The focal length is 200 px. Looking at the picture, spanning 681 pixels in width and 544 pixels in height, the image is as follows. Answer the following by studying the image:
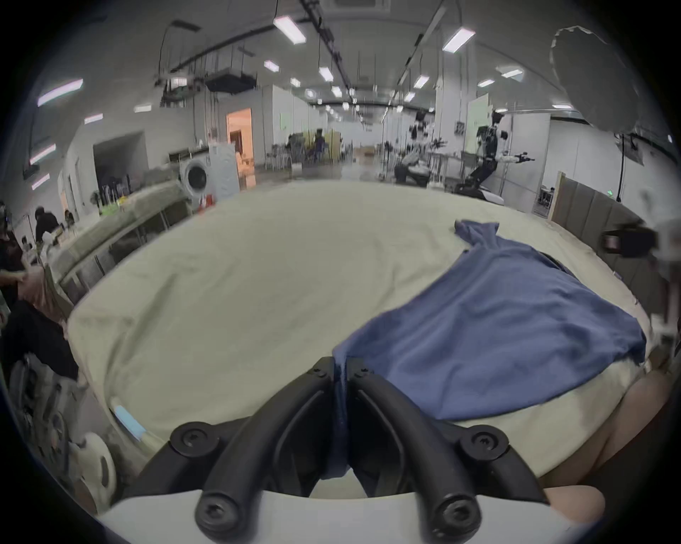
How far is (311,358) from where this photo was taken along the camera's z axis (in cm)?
17.5

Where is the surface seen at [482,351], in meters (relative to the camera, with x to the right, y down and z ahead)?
(0.139, 0.078, 0.156)

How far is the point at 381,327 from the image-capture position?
18.0 centimetres

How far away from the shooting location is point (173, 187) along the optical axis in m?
1.05

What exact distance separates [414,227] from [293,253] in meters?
0.30

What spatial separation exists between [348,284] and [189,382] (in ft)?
0.72

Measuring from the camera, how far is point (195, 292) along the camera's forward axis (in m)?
0.25

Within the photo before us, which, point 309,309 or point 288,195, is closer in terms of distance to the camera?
point 309,309

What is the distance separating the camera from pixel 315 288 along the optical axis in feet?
0.87

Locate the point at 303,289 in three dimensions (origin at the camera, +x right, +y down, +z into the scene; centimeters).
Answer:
(-4.8, 2.2, 26.1)

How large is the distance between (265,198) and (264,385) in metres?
0.72

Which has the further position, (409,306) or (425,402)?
(409,306)

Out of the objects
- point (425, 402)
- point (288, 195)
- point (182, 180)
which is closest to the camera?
point (425, 402)

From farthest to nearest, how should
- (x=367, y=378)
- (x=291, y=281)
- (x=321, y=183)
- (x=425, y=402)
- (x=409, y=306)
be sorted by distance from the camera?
(x=321, y=183) > (x=291, y=281) > (x=409, y=306) > (x=425, y=402) > (x=367, y=378)

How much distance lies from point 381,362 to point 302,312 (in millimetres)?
110

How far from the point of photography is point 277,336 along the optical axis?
0.20 meters

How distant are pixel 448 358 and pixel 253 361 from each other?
0.18m

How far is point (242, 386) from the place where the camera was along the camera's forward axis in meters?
0.14

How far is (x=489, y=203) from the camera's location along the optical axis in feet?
2.98

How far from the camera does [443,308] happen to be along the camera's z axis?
20.1 cm

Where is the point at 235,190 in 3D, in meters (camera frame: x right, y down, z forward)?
(-1.500, -1.185, 2.485)

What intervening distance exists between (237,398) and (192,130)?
8.76 m

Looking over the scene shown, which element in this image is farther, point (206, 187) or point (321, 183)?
point (206, 187)
